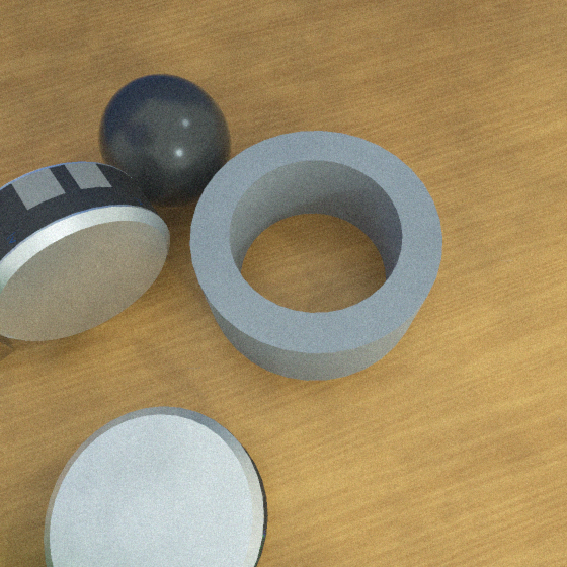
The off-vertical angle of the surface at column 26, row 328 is 0°.
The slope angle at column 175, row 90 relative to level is 23°.
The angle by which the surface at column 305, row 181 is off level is 90°.
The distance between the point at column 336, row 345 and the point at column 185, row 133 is 12 cm.
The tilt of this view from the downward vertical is 23°.
